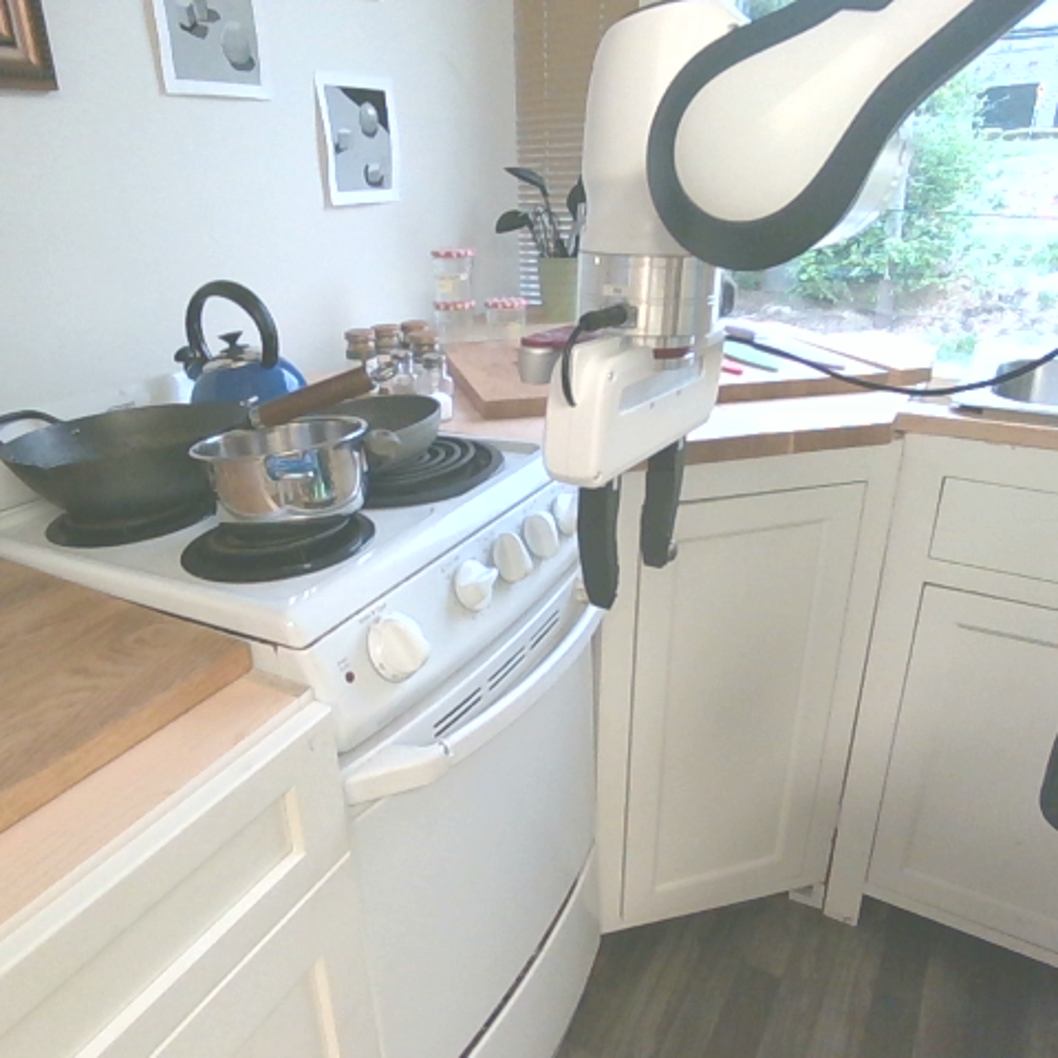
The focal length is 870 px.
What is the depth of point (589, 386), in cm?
48.9
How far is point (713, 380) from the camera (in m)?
0.63
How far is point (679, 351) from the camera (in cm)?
54.0
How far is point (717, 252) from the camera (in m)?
0.41
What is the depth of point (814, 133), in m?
0.37
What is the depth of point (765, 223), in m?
0.39
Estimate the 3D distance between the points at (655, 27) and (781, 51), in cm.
12.6
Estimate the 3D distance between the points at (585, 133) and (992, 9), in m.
0.22
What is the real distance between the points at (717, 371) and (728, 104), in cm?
27.0
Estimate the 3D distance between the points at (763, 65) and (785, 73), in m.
0.01
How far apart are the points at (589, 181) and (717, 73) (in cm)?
13.8
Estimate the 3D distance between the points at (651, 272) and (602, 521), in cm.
15.3
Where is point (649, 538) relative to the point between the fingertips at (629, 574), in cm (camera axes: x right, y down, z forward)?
2.0, -2.5, 2.7
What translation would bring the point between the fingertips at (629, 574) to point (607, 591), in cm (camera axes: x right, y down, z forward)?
-2.3, 1.0, -4.3
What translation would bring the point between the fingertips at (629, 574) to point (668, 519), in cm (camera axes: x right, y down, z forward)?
3.1, -4.0, 1.3
